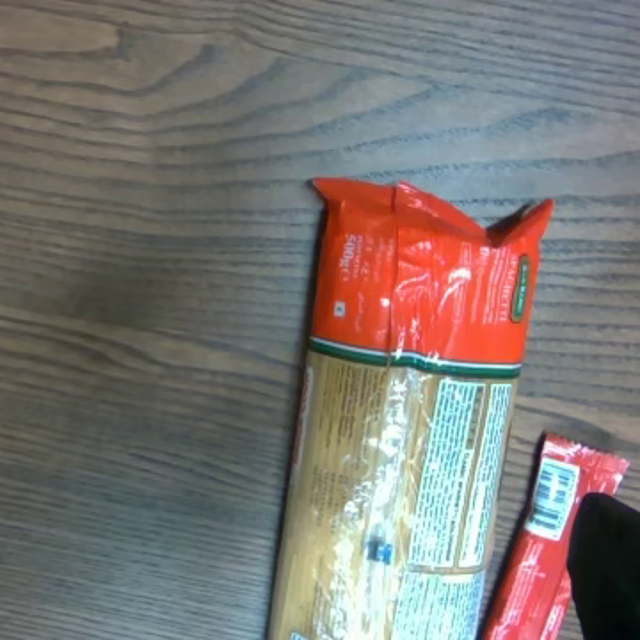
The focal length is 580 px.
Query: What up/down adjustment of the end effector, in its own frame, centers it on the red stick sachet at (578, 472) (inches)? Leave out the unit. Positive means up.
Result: -3.6
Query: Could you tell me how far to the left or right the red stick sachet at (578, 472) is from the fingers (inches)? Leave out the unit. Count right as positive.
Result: 5.3
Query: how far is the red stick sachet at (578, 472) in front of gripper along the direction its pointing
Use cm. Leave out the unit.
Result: 11.9
